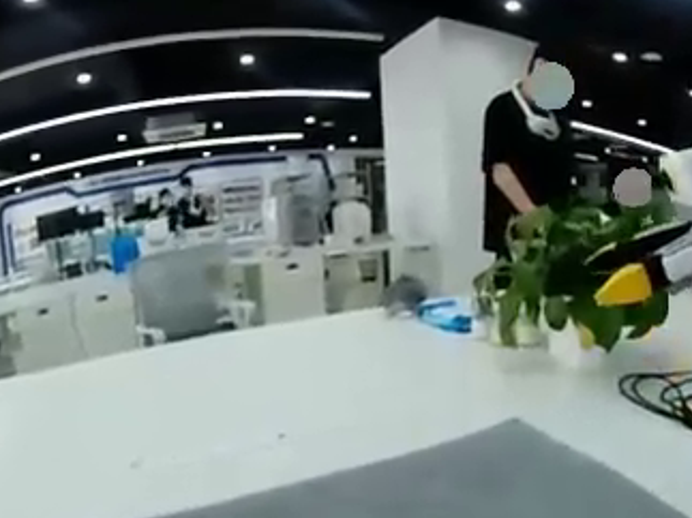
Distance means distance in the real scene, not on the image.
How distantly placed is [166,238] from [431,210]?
82.12 inches

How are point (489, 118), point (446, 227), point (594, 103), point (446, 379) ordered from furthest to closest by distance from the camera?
point (594, 103) > point (446, 227) > point (489, 118) > point (446, 379)

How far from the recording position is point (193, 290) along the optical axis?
2472 millimetres

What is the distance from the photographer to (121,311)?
8.077ft

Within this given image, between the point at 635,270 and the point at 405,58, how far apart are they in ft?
12.653

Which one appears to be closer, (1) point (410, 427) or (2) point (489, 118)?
(1) point (410, 427)

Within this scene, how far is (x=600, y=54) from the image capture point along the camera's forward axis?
145.06 inches

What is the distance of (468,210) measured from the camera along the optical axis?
3.384 metres

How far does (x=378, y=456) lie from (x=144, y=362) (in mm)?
652

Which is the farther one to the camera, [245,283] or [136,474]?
[245,283]

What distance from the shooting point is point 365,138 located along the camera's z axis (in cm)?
626.5

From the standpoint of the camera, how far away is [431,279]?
3541mm

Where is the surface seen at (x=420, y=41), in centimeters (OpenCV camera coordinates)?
(55.5, -184.8, 346.9)

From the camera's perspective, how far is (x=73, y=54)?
3.259m

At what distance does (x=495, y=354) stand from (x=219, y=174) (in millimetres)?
5788

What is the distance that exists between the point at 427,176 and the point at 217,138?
3624mm

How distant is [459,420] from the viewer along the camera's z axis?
56.3 centimetres

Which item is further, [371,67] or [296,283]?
[371,67]

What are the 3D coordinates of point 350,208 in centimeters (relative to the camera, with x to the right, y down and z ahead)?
(2.9, -41.2, 370.6)

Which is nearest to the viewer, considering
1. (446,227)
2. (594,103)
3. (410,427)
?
(410,427)

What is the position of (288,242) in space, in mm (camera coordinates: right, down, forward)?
(-475, -140, 3750)

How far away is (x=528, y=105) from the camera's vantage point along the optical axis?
1.722 metres

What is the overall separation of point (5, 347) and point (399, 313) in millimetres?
2666
